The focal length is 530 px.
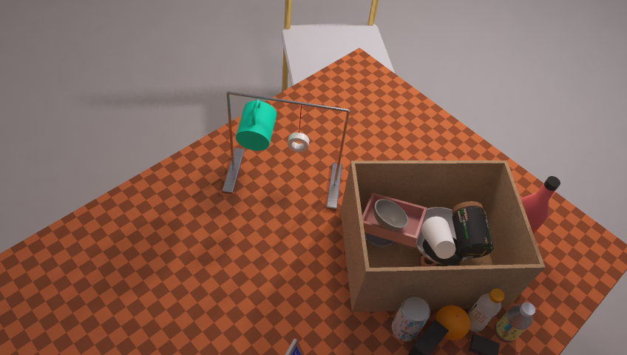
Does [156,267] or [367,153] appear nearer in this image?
[156,267]

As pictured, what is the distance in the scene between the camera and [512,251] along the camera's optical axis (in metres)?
1.29

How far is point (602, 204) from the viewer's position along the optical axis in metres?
2.45

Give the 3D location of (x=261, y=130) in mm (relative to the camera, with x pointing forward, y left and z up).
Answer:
(1299, 129, 116)

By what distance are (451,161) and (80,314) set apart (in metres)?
0.97

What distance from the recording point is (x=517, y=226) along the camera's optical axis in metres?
1.26

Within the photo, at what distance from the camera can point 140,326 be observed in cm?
123.2

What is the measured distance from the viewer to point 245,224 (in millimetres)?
1419

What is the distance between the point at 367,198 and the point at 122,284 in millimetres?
661

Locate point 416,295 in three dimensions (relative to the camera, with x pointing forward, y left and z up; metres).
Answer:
(1.236, -0.242, -0.277)

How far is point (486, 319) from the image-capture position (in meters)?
1.22

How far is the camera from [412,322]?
1.17 meters

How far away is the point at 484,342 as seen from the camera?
4.112 feet

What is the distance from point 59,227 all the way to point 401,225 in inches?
34.69

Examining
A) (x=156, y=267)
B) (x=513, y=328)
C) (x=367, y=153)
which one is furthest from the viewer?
(x=367, y=153)

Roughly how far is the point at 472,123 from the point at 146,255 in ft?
6.24

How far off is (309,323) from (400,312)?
225mm

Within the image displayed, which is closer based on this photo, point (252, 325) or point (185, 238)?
point (252, 325)

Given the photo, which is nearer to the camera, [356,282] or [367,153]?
[356,282]

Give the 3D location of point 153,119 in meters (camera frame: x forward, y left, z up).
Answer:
(2.549, 0.775, 0.281)

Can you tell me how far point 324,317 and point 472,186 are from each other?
0.52 m

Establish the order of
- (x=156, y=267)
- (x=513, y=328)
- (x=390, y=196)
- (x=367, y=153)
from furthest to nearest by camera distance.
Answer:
(x=367, y=153), (x=390, y=196), (x=156, y=267), (x=513, y=328)

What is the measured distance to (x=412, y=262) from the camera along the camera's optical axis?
4.548ft
